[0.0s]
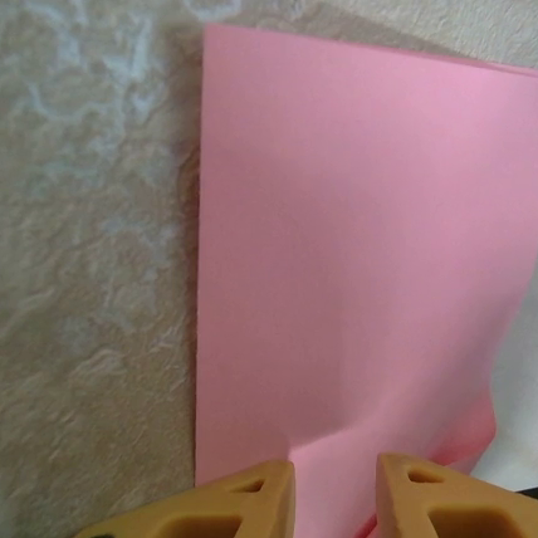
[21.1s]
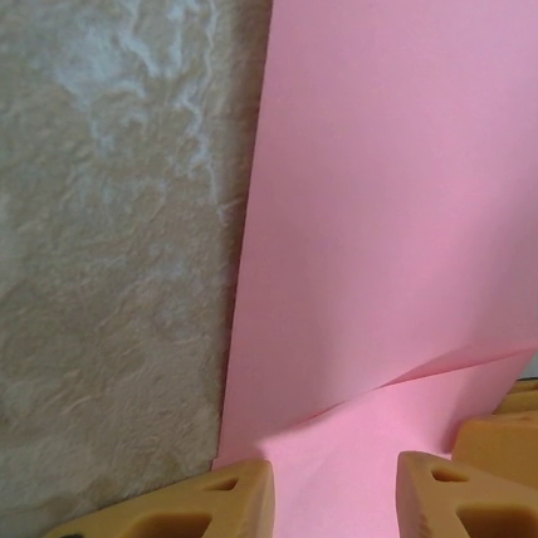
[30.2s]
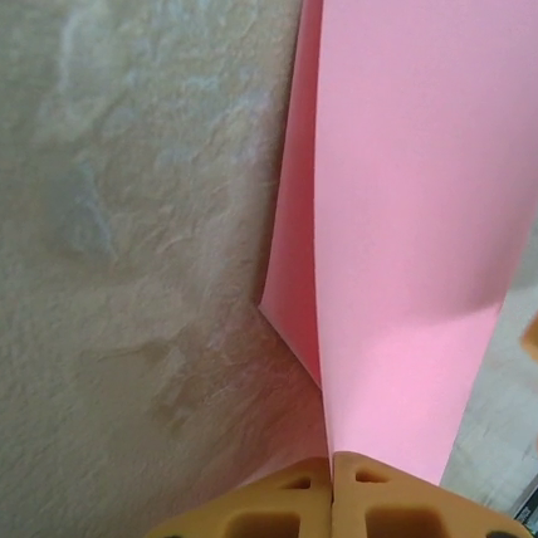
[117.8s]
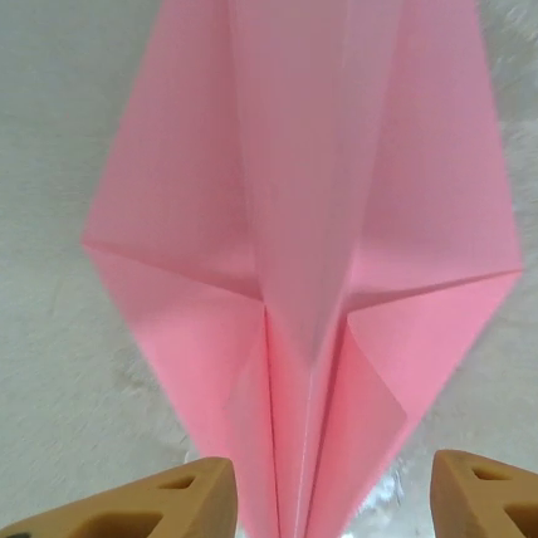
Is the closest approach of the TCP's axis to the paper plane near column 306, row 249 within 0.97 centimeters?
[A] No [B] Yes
[A] No
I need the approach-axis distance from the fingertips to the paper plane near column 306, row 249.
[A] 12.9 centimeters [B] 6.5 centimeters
[B] 6.5 centimeters
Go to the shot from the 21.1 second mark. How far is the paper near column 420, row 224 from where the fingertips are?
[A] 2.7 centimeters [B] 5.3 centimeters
[B] 5.3 centimeters
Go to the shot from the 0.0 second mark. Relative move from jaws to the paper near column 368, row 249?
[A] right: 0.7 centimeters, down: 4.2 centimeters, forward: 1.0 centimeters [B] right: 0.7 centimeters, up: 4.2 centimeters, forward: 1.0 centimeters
[B] right: 0.7 centimeters, up: 4.2 centimeters, forward: 1.0 centimeters
